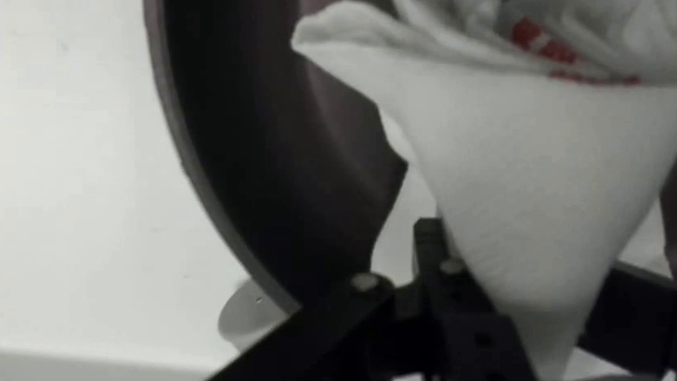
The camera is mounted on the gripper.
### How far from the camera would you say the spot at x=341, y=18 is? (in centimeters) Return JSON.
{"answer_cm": 14.6}

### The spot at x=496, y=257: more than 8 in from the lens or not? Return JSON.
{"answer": false}

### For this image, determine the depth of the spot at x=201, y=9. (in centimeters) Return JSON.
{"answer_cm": 21.3}

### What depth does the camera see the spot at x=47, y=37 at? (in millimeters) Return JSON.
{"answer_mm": 264}

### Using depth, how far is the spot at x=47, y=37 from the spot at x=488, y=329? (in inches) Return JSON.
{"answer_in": 9.5}

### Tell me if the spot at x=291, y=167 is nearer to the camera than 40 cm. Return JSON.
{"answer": true}

